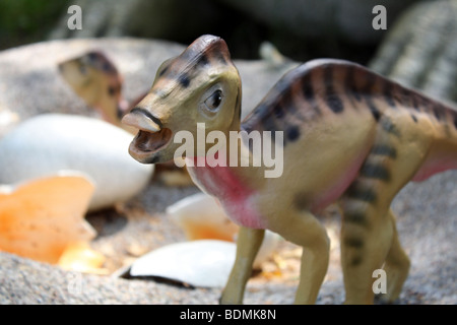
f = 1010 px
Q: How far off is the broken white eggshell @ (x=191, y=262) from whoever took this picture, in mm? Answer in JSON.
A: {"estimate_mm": 934}
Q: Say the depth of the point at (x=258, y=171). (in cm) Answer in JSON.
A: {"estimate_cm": 75.7}
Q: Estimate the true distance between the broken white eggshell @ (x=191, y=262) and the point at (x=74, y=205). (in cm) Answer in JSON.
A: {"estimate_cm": 16.6}
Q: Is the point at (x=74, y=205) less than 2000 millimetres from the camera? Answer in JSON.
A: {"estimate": true}
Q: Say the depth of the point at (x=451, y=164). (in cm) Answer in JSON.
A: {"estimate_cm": 87.5}
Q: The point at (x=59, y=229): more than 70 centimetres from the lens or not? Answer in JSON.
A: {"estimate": true}
